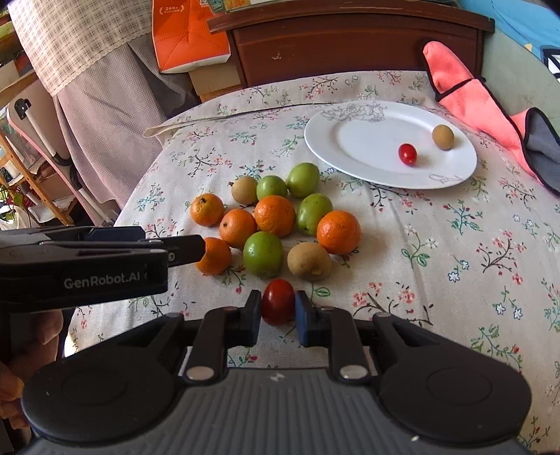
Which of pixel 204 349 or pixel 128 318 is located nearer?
pixel 204 349

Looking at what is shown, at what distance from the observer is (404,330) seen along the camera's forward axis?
7.5 cm

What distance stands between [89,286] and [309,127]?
27.6 cm

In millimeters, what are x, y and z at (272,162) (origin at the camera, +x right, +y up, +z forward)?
(-4, 82, 284)

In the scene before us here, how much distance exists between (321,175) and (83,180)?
0.71 meters

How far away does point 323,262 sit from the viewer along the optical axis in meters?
0.17

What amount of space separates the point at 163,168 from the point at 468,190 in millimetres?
371

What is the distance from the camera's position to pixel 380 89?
0.34 meters

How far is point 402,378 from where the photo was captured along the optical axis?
5.0 cm

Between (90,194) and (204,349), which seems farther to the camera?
(90,194)

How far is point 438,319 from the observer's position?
14.0 cm

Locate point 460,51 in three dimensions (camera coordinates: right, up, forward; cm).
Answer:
(32.1, 32.1, 28.0)

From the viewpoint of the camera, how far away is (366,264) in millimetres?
178

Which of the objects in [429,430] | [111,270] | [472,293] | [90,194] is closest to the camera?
[429,430]

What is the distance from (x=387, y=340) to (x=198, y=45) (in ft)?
1.87

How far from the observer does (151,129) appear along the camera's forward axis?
0.42 meters

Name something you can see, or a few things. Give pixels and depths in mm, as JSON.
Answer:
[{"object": "oranges", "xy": [274, 215], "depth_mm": 193}, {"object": "red cherry tomato", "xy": [278, 303], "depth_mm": 131}, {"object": "green fruit", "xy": [263, 254], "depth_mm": 176}, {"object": "white plate", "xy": [350, 140], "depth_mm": 277}, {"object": "small brown fruit", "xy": [442, 137], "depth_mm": 231}, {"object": "flowered cloth", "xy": [437, 245], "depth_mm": 174}]

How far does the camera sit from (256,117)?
37.8 cm
